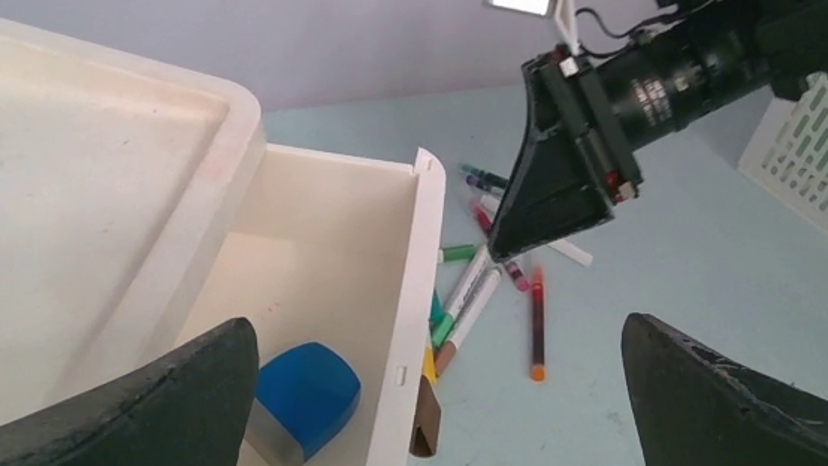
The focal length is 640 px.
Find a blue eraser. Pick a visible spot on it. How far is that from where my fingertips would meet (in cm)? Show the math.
Where the fingertips would meet: at (434, 327), depth ≈ 14.9 cm
Blue eraser: at (304, 405), depth ≈ 27.9 cm
Forward = object depth - fingertip depth = 27.9 - 14.9 = 13.0 cm
Right of the fingertips ≈ -5.8 cm
Down from the fingertips ≈ 5.0 cm
Total distance = sqrt(forward^2 + right^2 + down^2) = sqrt(13.0^2 + (-5.8)^2 + 5.0^2) = 15.1 cm
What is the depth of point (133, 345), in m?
0.22
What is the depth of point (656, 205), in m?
0.65
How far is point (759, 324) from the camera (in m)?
0.56
